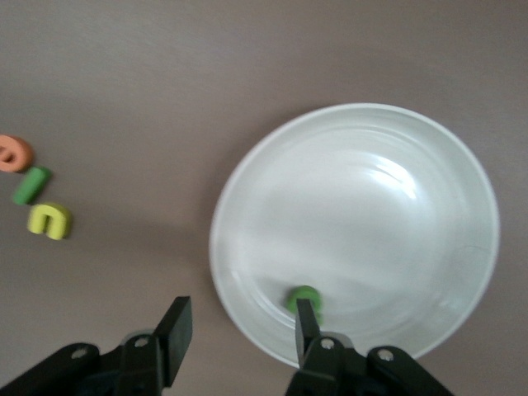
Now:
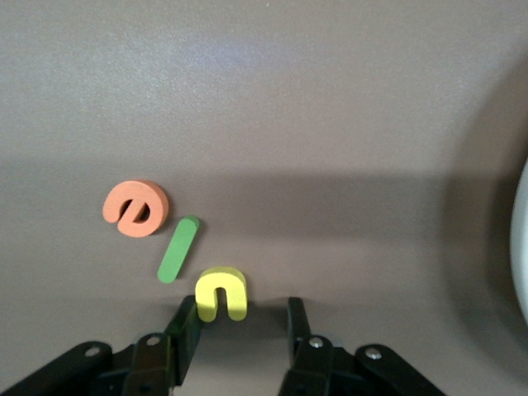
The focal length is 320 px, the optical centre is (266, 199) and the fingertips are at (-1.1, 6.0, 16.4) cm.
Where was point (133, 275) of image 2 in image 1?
out of view
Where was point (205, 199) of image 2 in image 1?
[59, 159]
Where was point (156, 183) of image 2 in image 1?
[24, 140]
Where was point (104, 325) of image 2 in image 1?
out of view
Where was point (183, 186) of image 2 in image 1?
[46, 147]
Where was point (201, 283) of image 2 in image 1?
[37, 209]
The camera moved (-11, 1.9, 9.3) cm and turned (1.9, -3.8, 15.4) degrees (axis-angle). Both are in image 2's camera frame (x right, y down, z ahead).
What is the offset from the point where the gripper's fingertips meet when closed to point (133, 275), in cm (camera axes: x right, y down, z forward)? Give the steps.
Same point in image 1: out of view, so can't triangulate
Estimated depth ≈ 15.3 cm
Right of the camera = (x - centre x) · depth / focal length = (133 - 266) · 15.3 / 320 = -6.4 cm
Down from the camera = (y - centre y) · depth / focal length = (275 - 199) · 15.3 / 320 = 3.6 cm
Offset = (right, down, depth) - fingertips = (-6.4, 3.6, 15.3) - (-1.1, 6.0, 16.4) = (-5.3, -2.4, -1.1) cm
Is that point where the fingertips would close? no
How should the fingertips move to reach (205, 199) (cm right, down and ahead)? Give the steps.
Same point in image 1: (59, 159)
Lens distortion: small
Without the rotation = (59, 159) rotated by (-1.9, 3.8, -15.4) degrees = (86, 222)
Shift in x = 86 - 205 = -119 px
Pixels from centre = 86 - 266 = -180 px
Depth = (focal length · move right - pixels from centre · move ahead) / shift = (320 · (-11) - (-180) · 9.3) / (-119) = (-3520 - (-1674)) / (-119) = -1846 / (-119) = 15.5 cm
Right of the camera = (x - centre x) · depth / focal length = (205 - 266) · 15.5 / 320 = -3.0 cm
Down from the camera = (y - centre y) · depth / focal length = (199 - 199) · 15.5 / 320 = 0.0 cm
Offset = (right, down, depth) - fingertips = (-3.0, 0.0, 15.5) - (-1.1, 6.0, 16.4) = (-1.9, -6.0, -0.9) cm
Is that point where the fingertips would close? no
